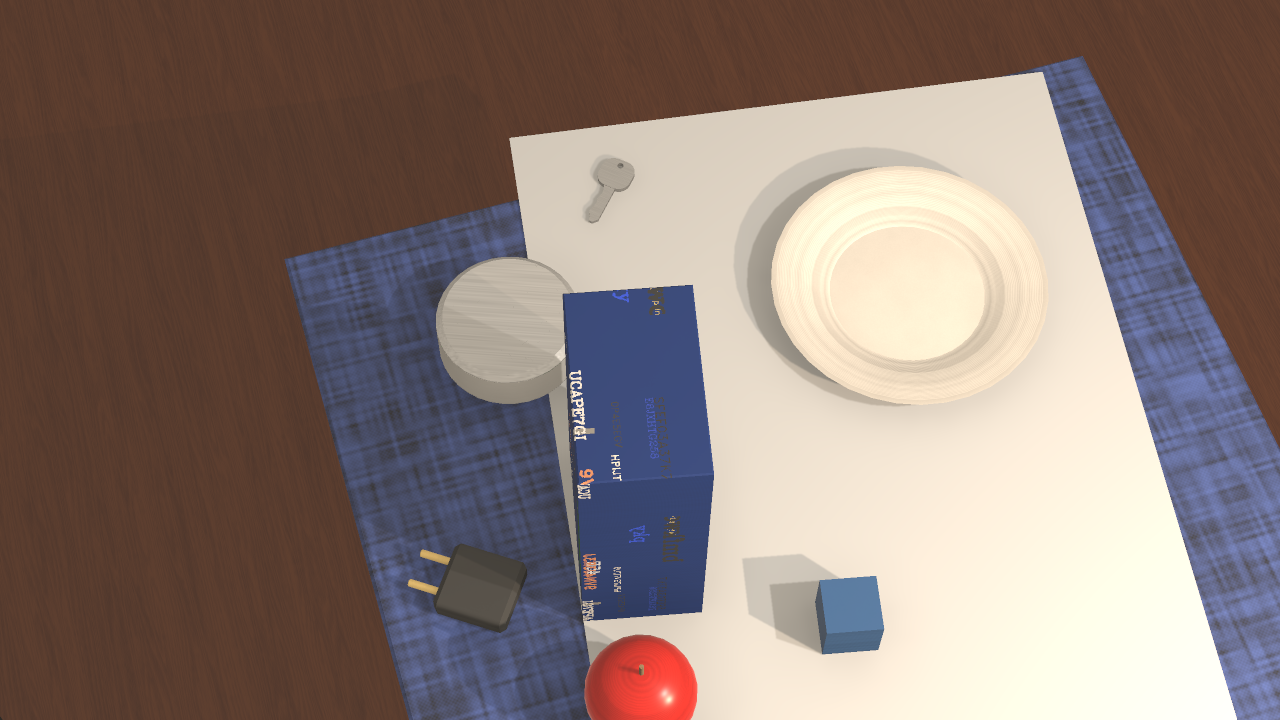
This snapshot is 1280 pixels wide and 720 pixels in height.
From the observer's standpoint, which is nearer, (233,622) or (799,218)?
(799,218)

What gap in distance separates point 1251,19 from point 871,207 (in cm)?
129.0

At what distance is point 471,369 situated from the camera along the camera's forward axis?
125.3 centimetres

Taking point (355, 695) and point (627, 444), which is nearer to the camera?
point (627, 444)

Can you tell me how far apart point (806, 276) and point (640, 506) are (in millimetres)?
276

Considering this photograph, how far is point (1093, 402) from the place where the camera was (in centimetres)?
128.4

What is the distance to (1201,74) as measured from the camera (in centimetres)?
242.7

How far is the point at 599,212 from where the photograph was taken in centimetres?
134.1

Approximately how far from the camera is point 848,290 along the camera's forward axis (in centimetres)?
131.4

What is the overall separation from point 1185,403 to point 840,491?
0.708ft

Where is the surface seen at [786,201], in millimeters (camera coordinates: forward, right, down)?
(1350, 91, -99)

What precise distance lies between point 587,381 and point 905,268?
31.1 cm

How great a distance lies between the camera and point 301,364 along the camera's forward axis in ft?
7.352

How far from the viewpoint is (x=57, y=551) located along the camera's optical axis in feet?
7.016

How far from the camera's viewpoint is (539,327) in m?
1.265

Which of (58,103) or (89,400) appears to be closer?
(89,400)

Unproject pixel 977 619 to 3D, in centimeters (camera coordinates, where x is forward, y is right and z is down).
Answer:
(121.7, 19.0, 14.6)
